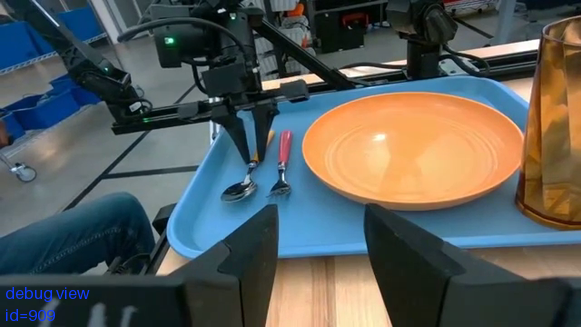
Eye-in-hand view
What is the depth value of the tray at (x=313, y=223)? It's 30.7 cm away.
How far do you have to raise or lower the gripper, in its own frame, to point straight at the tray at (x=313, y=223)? Target offset 11.0 cm down.
